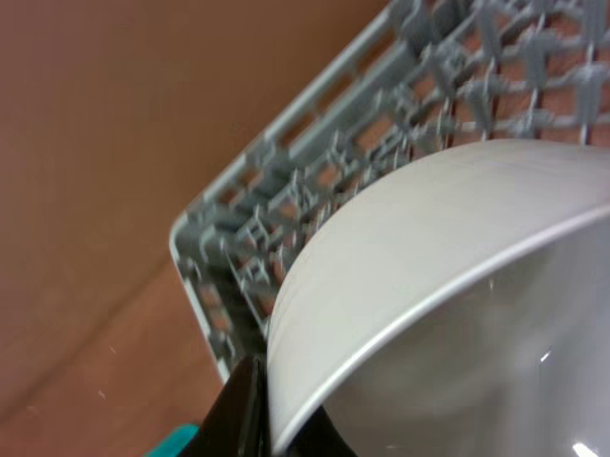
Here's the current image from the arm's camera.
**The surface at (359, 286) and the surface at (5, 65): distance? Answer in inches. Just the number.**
14.5

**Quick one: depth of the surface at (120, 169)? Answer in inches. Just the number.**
17.3

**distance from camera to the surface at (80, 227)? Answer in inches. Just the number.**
18.5

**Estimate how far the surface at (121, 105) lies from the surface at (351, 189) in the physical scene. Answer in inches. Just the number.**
10.0

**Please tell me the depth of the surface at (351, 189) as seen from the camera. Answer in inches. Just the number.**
18.4

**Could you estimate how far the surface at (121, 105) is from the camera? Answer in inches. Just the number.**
15.1

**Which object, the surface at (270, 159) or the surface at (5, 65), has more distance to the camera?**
surface at (270, 159)

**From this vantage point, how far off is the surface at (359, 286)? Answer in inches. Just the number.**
3.0

